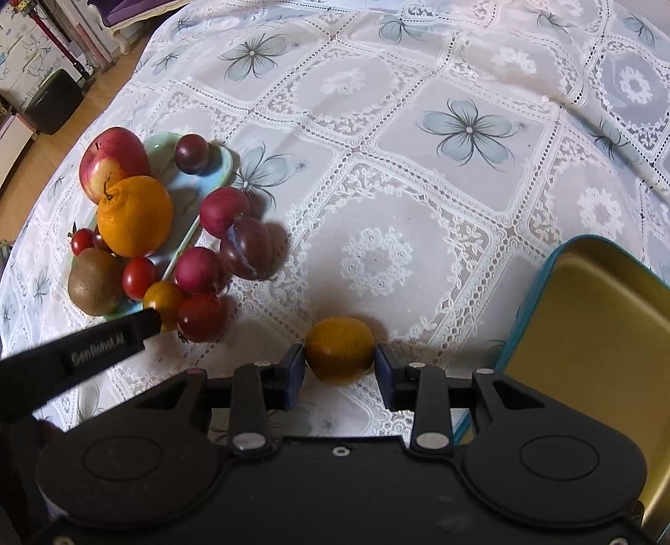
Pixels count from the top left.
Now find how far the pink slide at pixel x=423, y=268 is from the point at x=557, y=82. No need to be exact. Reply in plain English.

I don't see a pink slide.

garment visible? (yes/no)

No

